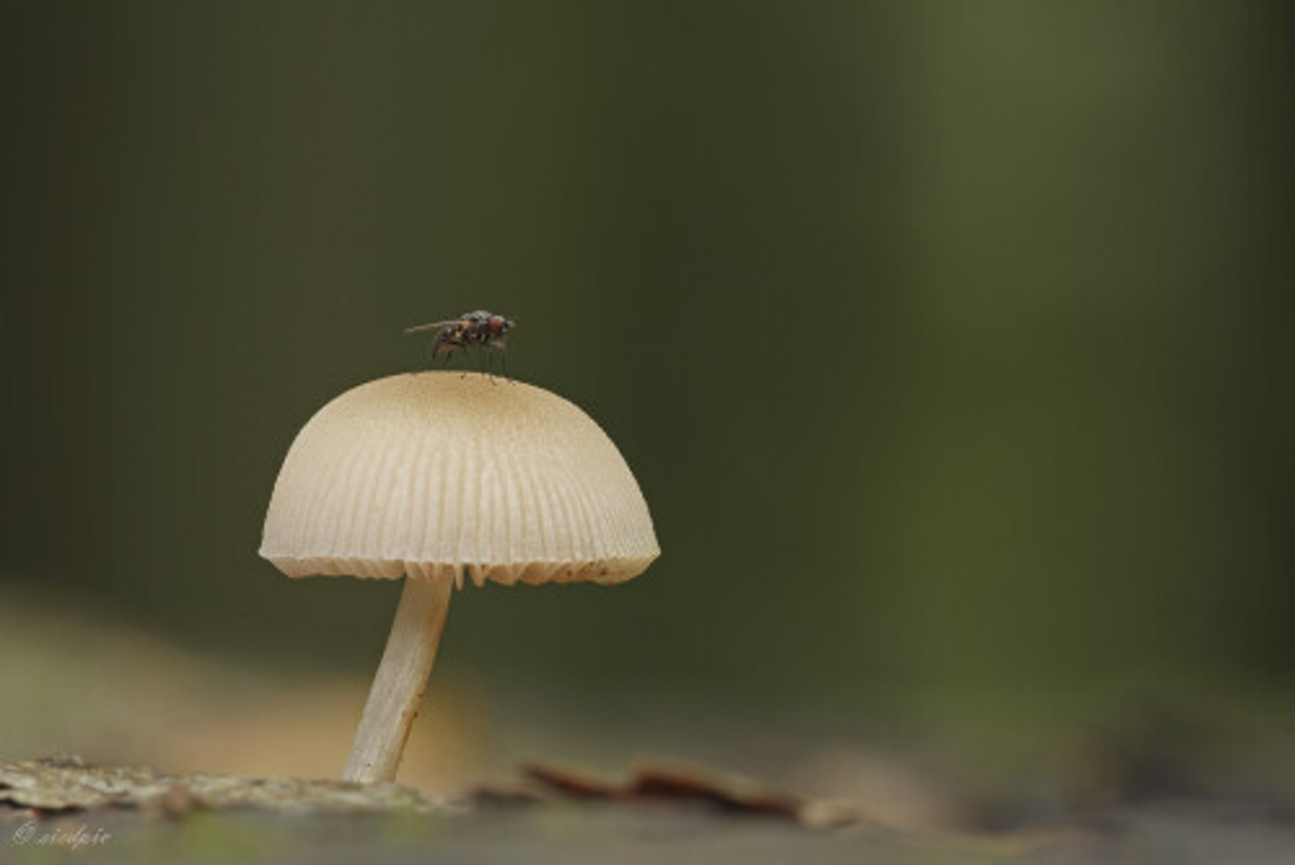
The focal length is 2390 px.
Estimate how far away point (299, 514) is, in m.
0.128
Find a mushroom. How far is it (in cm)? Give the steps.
Position in the image: (449, 514)
Endpoints: (293, 576), (609, 441)
Apparent size = sqrt((609 - 293)**2 + (576 - 441)**2) = 344 px
Actual size ~ 1.8 cm
Distance from the camera = focal length * actual size / apparent size = 2390 * 1.8 / 344 = 12.5 cm
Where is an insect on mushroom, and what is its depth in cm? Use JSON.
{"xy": [470, 337], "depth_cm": 13.7}
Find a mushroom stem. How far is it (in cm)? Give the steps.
Position in the image: (400, 682)
Endpoints: (363, 783), (433, 581)
Apparent size = sqrt((433 - 363)**2 + (783 - 581)**2) = 214 px
Actual size ~ 1.2 cm
Distance from the camera = focal length * actual size / apparent size = 2390 * 1.2 / 214 = 13.4 cm
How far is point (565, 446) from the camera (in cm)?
13.1
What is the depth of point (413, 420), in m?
0.129
